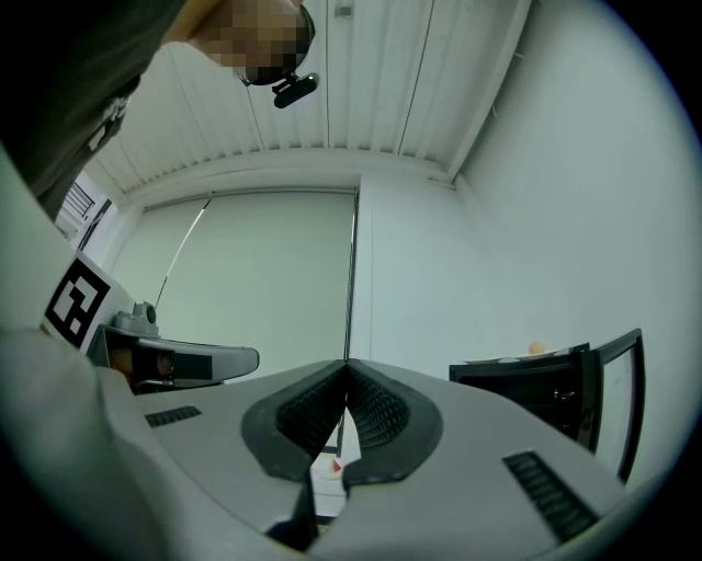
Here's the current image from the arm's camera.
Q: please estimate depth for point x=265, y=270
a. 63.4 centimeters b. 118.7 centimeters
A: b
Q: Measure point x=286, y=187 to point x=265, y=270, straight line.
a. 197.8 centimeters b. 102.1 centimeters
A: b
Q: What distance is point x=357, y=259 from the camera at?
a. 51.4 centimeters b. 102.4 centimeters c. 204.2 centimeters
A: b
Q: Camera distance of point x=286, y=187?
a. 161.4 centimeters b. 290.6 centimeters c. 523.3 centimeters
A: a
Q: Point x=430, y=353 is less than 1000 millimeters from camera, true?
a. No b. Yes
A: b
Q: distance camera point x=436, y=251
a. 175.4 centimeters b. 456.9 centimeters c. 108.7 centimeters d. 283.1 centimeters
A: c
